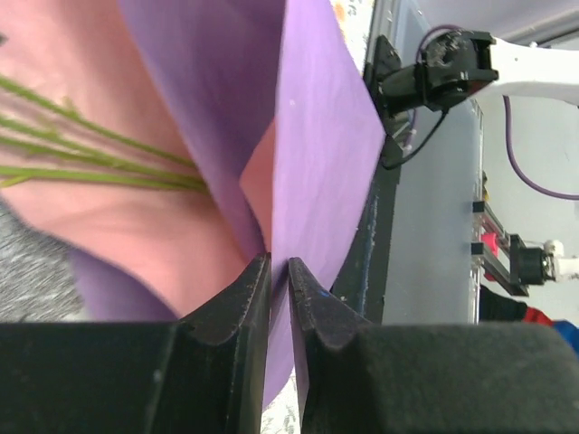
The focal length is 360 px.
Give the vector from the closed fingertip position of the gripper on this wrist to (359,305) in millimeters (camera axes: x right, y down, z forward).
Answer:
(101, 92, 309)

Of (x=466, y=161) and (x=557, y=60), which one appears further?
(x=466, y=161)

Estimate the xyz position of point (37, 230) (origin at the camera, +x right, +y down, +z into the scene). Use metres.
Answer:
(-0.146, 0.006, 0.210)

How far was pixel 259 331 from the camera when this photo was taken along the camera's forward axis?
0.334 ft

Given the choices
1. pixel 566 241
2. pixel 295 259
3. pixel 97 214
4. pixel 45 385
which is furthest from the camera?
pixel 566 241

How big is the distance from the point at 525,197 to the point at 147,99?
7.748 ft

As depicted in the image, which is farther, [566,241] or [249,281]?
[566,241]

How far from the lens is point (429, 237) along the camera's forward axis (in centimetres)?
64.0

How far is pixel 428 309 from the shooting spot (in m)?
0.611

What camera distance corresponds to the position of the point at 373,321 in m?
0.474

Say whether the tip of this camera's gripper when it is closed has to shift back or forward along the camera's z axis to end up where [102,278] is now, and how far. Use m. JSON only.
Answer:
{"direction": "forward", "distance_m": 0.086}

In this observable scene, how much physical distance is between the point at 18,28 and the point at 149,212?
0.441 ft

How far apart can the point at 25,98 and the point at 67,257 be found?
98 millimetres

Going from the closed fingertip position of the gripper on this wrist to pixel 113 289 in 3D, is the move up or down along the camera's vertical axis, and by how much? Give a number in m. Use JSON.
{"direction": "down", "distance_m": 0.029}

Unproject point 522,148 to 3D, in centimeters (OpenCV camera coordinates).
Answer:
(143.0, -42.7, 209.1)

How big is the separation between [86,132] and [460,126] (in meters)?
0.831

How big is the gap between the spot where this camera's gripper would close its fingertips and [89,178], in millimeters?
156

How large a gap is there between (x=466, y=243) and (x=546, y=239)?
61.96 inches

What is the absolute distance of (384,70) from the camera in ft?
1.789

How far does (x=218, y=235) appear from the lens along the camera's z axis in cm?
29.1

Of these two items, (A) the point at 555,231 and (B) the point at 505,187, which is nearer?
(A) the point at 555,231

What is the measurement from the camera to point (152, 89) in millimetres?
271

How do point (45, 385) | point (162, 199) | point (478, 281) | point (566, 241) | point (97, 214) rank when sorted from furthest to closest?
point (566, 241)
point (478, 281)
point (162, 199)
point (97, 214)
point (45, 385)

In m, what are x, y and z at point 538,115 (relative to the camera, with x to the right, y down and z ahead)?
(1.532, -0.628, 2.095)

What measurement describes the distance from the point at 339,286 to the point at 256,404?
1.132ft

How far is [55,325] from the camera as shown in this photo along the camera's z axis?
34 millimetres

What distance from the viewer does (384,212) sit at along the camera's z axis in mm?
523
